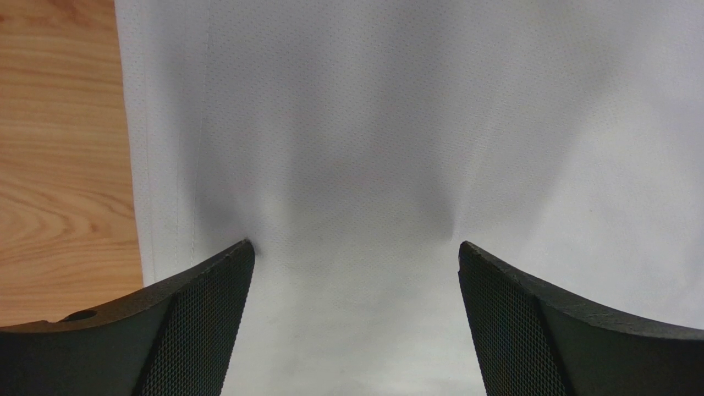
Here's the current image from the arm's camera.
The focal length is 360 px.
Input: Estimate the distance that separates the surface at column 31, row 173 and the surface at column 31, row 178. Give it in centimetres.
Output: Best guess: 0.2 centimetres.
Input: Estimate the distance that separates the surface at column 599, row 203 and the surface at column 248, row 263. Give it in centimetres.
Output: Best guess: 15.7 centimetres.
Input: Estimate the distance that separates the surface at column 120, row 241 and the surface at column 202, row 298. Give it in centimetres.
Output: Best guess: 7.1 centimetres.
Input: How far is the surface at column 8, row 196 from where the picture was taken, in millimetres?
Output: I'd say 128 millimetres.
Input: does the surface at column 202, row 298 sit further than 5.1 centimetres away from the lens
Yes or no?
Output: yes
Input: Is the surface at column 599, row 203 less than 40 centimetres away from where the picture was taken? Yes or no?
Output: yes
